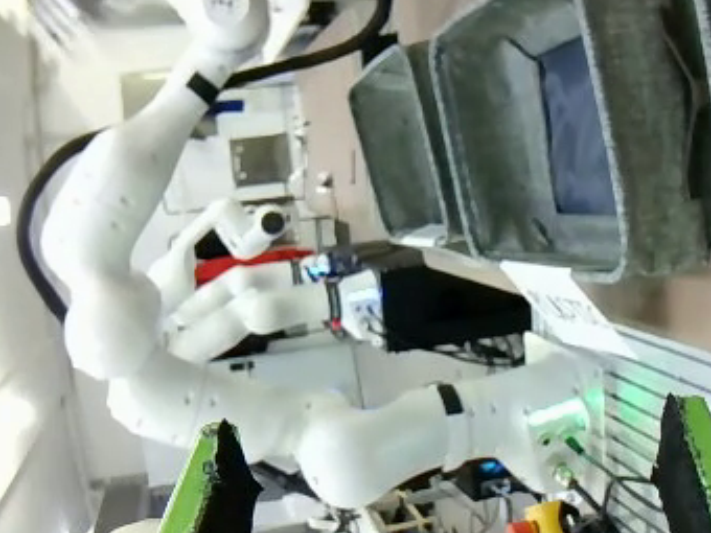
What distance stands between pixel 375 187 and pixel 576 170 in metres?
0.42

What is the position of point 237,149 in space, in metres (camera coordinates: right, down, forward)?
(-0.941, -0.917, 5.949)

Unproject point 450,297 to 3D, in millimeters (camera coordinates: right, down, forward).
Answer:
(248, 82, 1988)

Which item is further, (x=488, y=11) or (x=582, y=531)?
(x=582, y=531)

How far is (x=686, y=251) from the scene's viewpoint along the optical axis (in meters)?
0.47

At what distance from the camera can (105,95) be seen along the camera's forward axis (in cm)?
552.1

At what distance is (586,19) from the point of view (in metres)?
0.43

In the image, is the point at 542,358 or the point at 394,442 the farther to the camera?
the point at 542,358

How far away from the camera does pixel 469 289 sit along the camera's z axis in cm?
199.5

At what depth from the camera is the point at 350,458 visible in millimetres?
898

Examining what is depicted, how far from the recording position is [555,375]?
996 mm

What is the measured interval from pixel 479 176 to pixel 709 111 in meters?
0.28

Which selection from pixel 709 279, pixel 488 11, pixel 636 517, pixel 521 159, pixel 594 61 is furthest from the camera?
pixel 636 517

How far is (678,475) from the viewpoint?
0.12 m

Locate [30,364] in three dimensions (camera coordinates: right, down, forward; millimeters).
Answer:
(-2039, 614, 4473)

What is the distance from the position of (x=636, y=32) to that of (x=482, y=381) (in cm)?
64.0

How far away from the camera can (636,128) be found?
0.44 m

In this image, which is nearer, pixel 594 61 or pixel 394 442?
pixel 594 61

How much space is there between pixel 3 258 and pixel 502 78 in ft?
13.76

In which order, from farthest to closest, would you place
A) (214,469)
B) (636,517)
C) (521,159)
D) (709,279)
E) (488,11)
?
(636,517)
(521,159)
(488,11)
(709,279)
(214,469)

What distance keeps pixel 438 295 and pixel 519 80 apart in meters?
1.31

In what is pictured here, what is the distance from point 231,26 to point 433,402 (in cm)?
52.5

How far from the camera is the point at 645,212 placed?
45.1 centimetres
